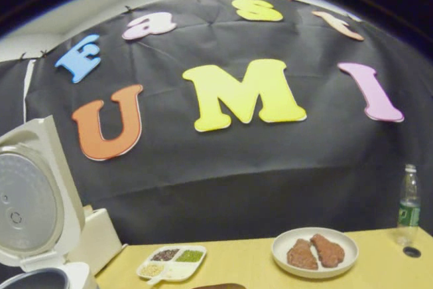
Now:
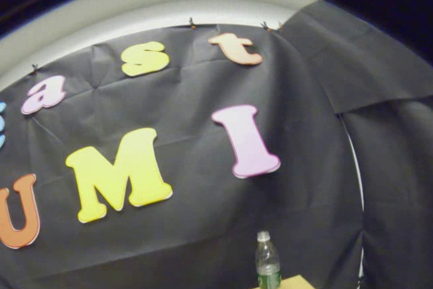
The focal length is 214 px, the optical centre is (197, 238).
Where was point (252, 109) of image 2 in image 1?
[372, 70]
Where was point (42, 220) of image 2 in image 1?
[145, 127]
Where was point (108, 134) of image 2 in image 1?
[232, 58]
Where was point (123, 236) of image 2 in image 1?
[245, 151]
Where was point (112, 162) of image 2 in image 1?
[239, 80]
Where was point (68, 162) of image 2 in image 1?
[186, 75]
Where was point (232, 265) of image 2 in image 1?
[354, 204]
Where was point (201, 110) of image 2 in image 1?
[325, 59]
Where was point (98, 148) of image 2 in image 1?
[222, 67]
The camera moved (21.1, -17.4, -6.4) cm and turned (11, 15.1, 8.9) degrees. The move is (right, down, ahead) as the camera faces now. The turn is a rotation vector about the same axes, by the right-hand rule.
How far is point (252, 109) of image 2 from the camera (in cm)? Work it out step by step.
Match in image 1: (372, 70)
Lens distortion: too large to triangulate
Depth by eye: about 63.2 cm
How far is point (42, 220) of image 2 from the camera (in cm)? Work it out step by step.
Match in image 1: (145, 127)
Lens distortion: too large to triangulate
Depth by eye: about 66.6 cm
